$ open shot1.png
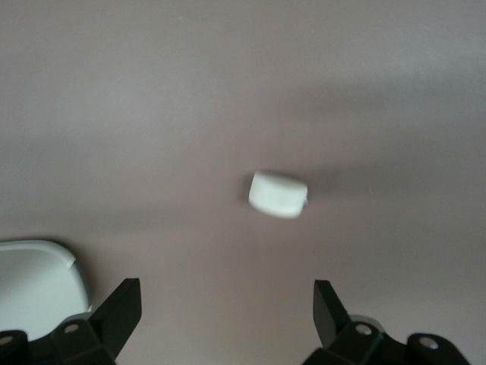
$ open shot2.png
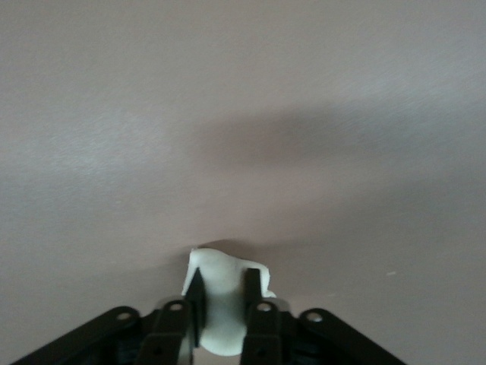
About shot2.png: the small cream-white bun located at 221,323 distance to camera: 14.1 cm
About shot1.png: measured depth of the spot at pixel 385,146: 33.4 cm
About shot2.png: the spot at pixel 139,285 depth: 17.7 cm
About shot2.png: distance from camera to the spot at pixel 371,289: 18.2 cm
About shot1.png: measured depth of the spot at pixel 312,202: 35.5 cm
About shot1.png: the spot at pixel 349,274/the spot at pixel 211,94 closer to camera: The spot at pixel 211,94
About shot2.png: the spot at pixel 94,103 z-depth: 16.1 cm
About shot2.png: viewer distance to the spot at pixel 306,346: 10.5 cm
